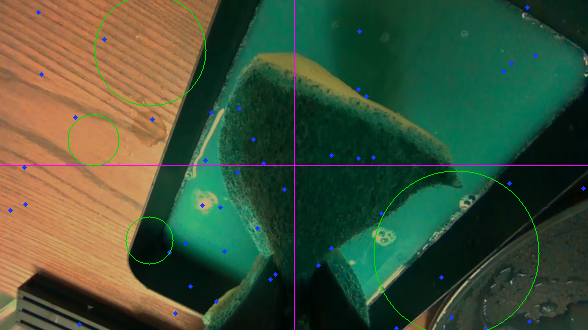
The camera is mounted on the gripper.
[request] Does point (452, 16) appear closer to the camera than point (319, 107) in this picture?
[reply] no
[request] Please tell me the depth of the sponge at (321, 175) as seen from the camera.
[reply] The distance from the camera to the sponge at (321, 175) is 0.075 meters.
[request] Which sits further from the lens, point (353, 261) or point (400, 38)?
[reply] Of point (400, 38) and point (353, 261), the one sitting further away is point (353, 261).
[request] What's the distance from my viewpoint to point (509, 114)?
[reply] From the lens, point (509, 114) is about 0.170 meters away.
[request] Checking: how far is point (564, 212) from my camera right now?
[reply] Point (564, 212) is at a depth of 0.178 meters.
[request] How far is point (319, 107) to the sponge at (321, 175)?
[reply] Measured point to point, point (319, 107) and the sponge at (321, 175) are 0.017 meters apart.
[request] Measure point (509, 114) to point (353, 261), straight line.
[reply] The segment joining point (509, 114) and point (353, 261) has a length of 0.143 meters.
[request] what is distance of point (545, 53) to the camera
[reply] From the lens, point (545, 53) is about 0.155 meters away.
